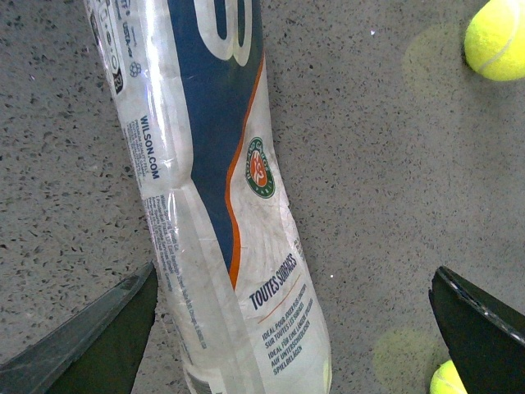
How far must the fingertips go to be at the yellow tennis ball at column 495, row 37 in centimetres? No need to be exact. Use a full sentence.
The Euclidean distance from the gripper fingertips to the yellow tennis ball at column 495, row 37 is 27 cm.
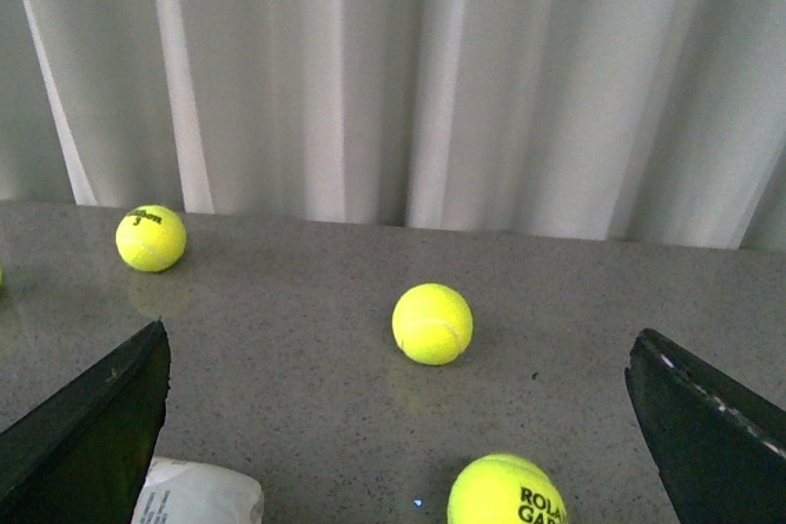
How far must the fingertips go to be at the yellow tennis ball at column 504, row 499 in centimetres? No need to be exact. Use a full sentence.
The Euclidean distance from the gripper fingertips to the yellow tennis ball at column 504, row 499 is 25 cm.
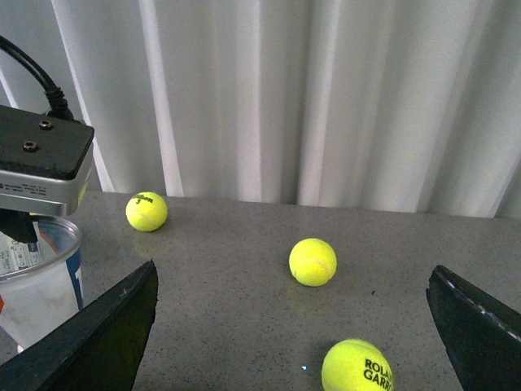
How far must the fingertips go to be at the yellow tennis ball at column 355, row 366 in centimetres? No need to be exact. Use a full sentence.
The Euclidean distance from the gripper fingertips to the yellow tennis ball at column 355, row 366 is 25 cm.
